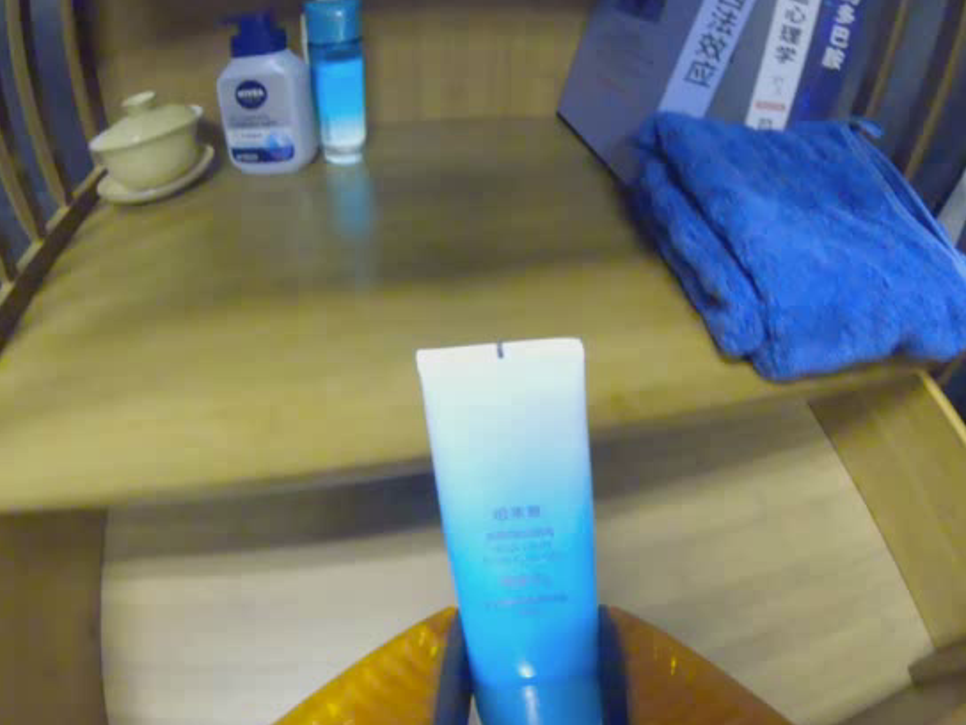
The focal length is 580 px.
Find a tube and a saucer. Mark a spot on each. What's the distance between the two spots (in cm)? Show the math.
Tube: at (505, 391), depth ≈ 12.4 cm
Saucer: at (119, 192), depth ≈ 31.4 cm
Offset across the image ≈ 34.1 cm
Depth offset = 31.4 − 12.4 = 19.0 cm
Straight-line distance = √(offset across the image² + depth offset²) = √(34.1² + 19.0²) = 39.0 cm
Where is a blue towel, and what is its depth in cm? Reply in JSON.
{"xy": [830, 281], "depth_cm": 23.4}
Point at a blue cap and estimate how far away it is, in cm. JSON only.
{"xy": [261, 36], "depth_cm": 27.5}
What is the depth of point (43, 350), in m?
0.231
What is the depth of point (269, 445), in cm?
21.5
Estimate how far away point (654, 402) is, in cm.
24.8
